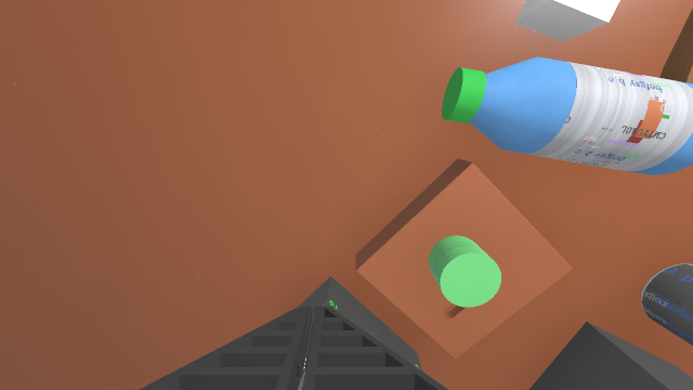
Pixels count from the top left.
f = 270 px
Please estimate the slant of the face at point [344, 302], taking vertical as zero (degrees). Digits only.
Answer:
0
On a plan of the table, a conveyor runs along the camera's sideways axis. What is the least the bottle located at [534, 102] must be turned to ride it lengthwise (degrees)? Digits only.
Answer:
10
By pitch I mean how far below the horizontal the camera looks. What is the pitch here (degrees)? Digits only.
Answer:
77
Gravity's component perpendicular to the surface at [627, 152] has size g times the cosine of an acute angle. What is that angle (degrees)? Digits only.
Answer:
40
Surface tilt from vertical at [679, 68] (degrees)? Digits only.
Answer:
0
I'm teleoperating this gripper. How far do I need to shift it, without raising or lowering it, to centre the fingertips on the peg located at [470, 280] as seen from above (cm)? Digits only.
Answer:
8.7
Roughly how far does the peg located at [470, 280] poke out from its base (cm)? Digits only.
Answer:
2.7
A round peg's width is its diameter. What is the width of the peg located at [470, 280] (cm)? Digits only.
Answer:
3.6
